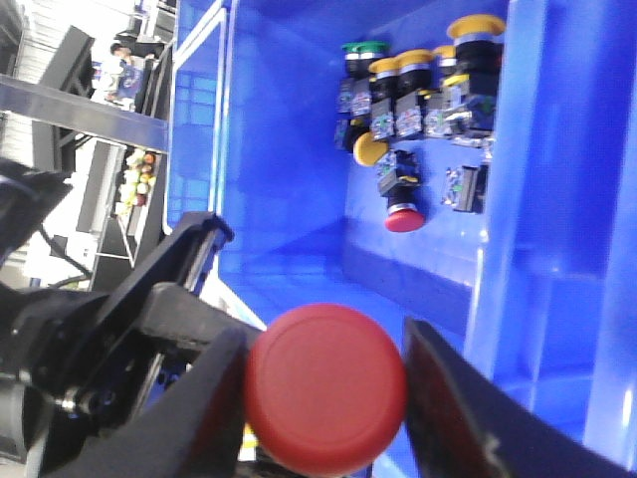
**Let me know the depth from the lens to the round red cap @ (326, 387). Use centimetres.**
9.9

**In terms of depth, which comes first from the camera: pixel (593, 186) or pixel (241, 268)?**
pixel (593, 186)

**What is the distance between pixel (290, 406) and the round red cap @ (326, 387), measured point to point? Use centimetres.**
0.8

